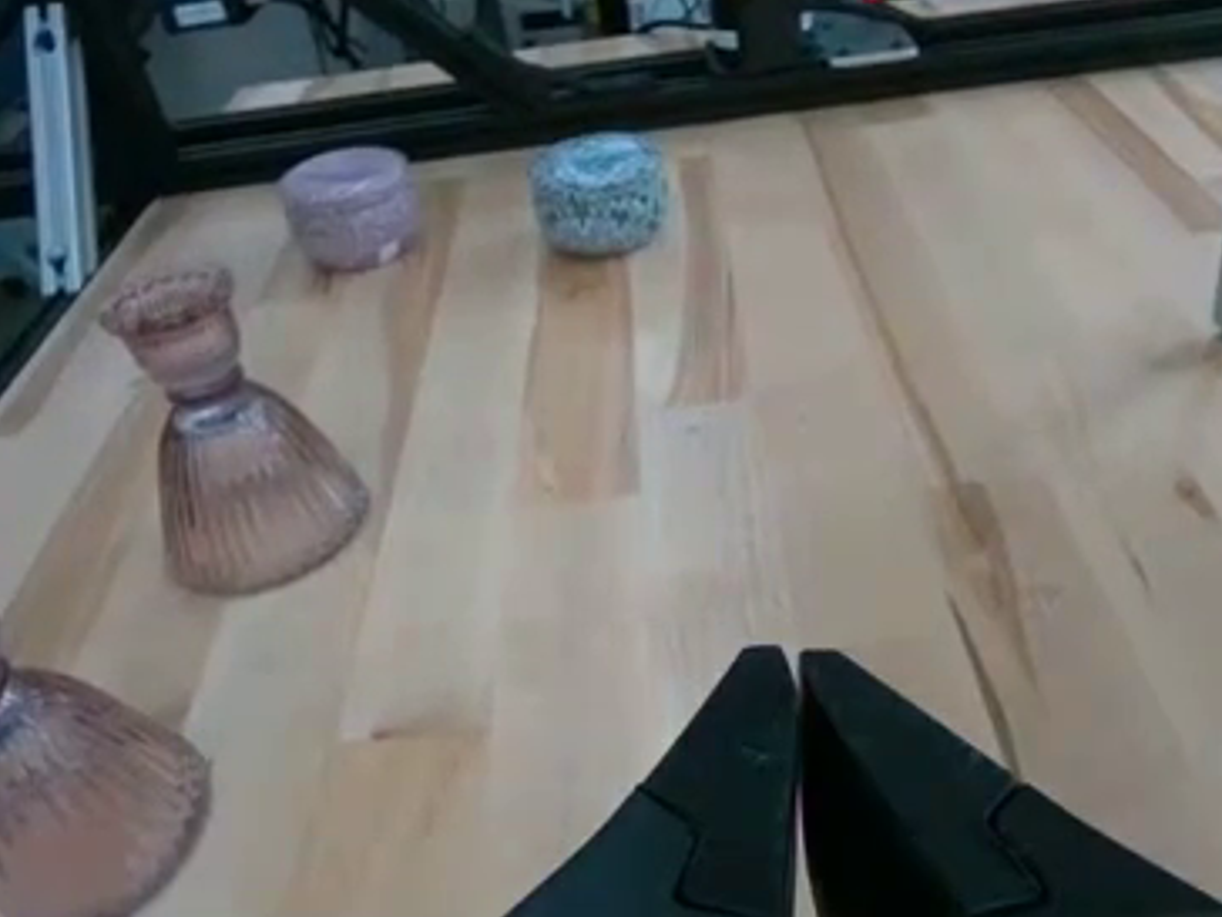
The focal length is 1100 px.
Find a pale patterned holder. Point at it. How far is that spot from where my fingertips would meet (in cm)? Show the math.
Where the fingertips would meet: pixel (814, 708), depth ≈ 10.9 cm
Pale patterned holder: pixel (263, 492), depth ≈ 34.7 cm
Forward = object depth − fingertip depth = 34.7 − 10.9 = 23.8 cm
Right of the fingertips ≈ -15.3 cm
Down from the fingertips ≈ -2.8 cm
Total distance = √(forward² + right² + down²) = √(23.8² + (-15.3)² + (-2.8)²) = 28.4 cm
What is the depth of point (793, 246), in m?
0.49
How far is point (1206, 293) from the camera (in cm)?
42.6
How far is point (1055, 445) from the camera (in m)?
0.36
